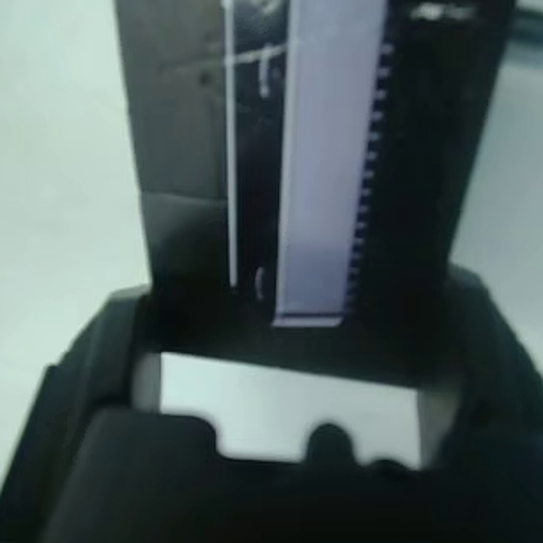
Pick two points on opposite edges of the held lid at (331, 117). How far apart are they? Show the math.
Actual size ≈ 5.5 cm
Edge pixels: (130, 117), (483, 117)
Apparent size = 483 − 130 = 353 px
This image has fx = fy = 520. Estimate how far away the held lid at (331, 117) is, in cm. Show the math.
Depth = focal length × actual size ÷ apparent size = 520 × 5.5 ÷ 353 = 8.1 cm
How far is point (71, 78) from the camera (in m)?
0.19
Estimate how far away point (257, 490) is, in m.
0.05
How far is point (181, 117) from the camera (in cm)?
8.2
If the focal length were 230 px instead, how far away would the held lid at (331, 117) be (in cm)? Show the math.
Depth = focal length × actual size ÷ apparent size = 230 × 5.5 ÷ 353 = 3.6 cm
